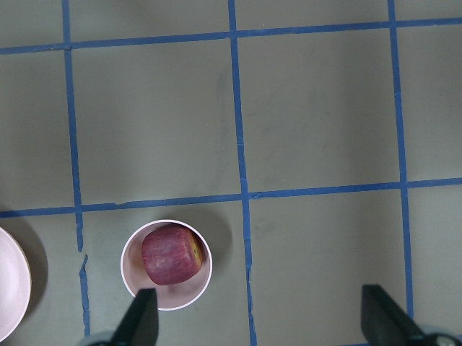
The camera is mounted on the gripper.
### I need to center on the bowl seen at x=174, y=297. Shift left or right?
left

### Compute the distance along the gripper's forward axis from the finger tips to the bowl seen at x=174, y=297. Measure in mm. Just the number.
284

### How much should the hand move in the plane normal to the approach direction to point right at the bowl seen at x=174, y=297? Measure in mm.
left by 94, down by 141

